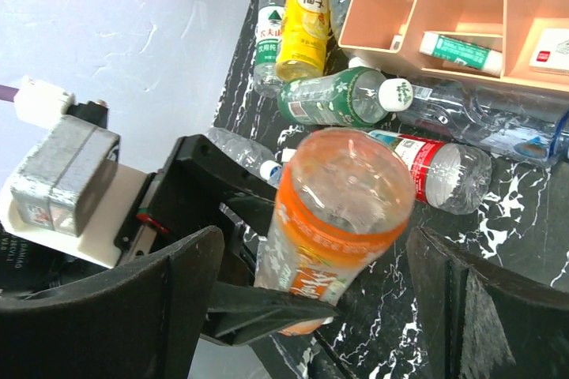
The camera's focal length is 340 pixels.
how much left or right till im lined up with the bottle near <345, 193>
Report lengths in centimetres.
Roughly 1.4 centimetres to the right.

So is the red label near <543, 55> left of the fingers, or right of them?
I'm going with right.

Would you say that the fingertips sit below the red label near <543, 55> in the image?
Yes.

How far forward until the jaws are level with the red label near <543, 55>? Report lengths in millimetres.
It's 173 millimetres.

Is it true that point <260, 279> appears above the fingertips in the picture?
No.

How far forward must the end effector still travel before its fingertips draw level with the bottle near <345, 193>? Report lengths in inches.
The bottle near <345, 193>: 0.6 inches.

